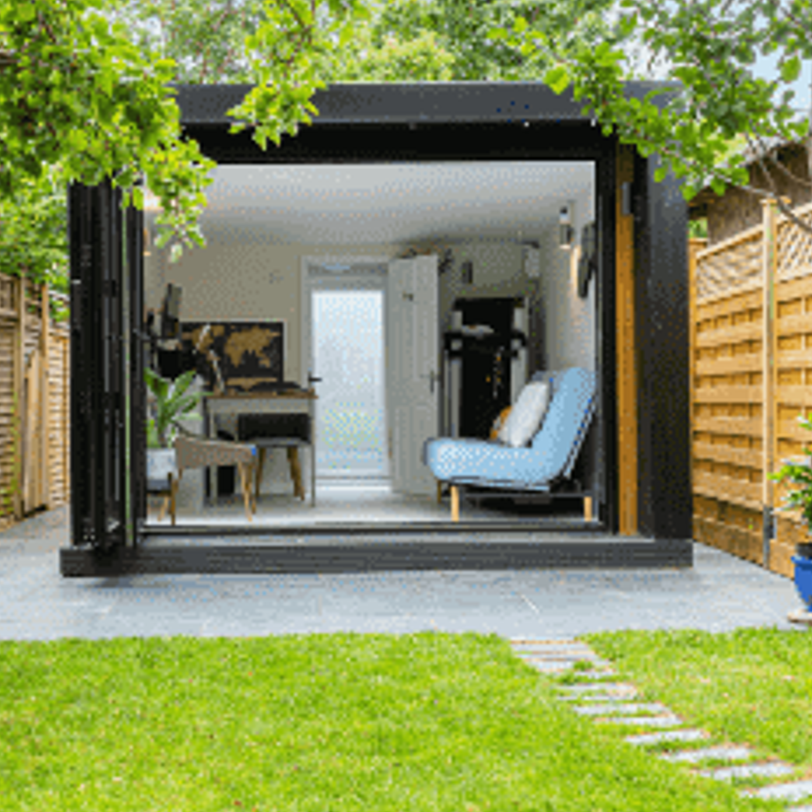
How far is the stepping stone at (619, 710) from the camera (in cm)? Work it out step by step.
Endpoints: (574, 706), (670, 711)
Physical size ≈ 27.5 cm
Apparent size = sqrt((670 - 574)^2 + (711 - 706)^2) = 96 px
Focal length ≈ 1290 px
Depth = focal length * physical size / apparent size = 1290 * 27.5 / 96 = 369.5 cm
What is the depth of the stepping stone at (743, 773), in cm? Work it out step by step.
Endpoints: (704, 775), (794, 768)
Physical size ≈ 21.2 cm
Apparent size = sqrt((794 - 704)^2 + (775 - 768)^2) = 90 px
Depth = focal length * physical size / apparent size = 1290 * 21.2 / 90 = 303.9 cm
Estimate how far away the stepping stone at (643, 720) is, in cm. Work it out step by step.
Endpoints: (599, 723), (681, 719)
Physical size ≈ 22.1 cm
Apparent size = sqrt((681 - 599)^2 + (723 - 719)^2) = 82 px
Depth = focal length * physical size / apparent size = 1290 * 22.1 / 82 = 347.7 cm
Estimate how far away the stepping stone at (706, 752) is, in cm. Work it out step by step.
Endpoints: (661, 756), (751, 749)
Physical size ≈ 22.1 cm
Apparent size = sqrt((751 - 661)^2 + (756 - 749)^2) = 90 px
Depth = focal length * physical size / apparent size = 1290 * 22.1 / 90 = 316.8 cm
